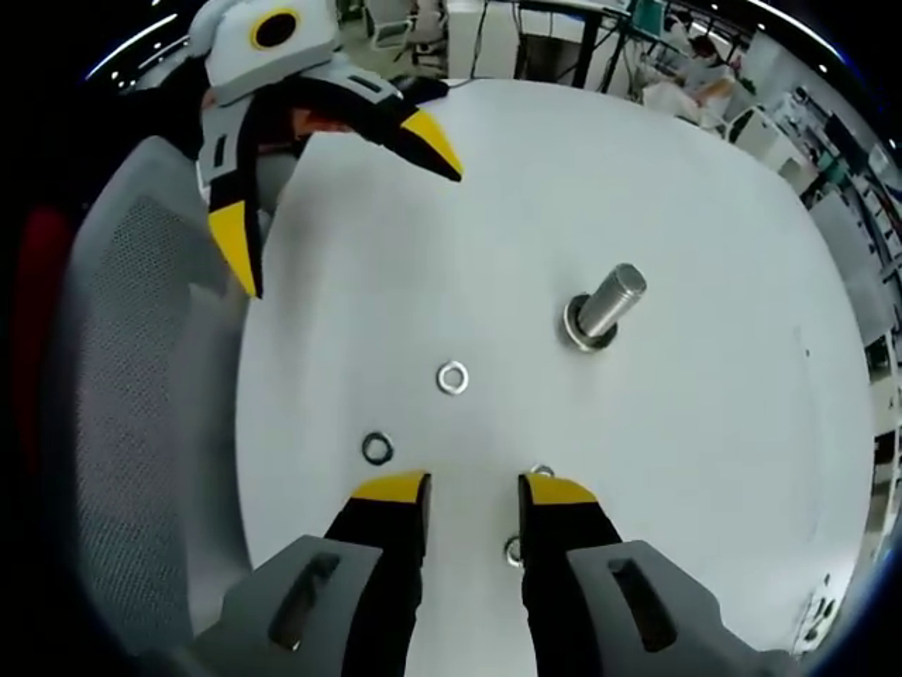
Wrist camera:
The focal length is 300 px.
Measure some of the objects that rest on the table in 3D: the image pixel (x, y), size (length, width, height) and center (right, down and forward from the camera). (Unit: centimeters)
- silver metal bolt: [589, 322]; [3.2, 2.2, 6.6]; [7.7, -1.4, 14.6] cm

